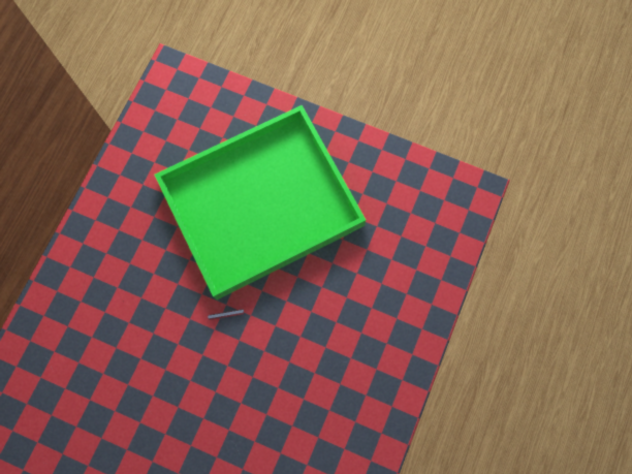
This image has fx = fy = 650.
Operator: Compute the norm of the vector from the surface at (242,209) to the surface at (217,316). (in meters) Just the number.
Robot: 0.137
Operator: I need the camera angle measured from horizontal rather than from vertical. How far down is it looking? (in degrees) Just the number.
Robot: 74
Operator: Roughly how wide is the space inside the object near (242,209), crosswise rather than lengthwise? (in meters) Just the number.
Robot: 0.161
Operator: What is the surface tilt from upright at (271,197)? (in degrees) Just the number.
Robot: 90
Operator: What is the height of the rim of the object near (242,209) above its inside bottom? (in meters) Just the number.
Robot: 0.020
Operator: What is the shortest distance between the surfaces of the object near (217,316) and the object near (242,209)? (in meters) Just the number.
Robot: 0.017
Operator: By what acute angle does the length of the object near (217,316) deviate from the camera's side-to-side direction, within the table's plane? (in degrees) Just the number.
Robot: 10
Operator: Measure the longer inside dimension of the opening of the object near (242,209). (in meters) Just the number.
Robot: 0.193
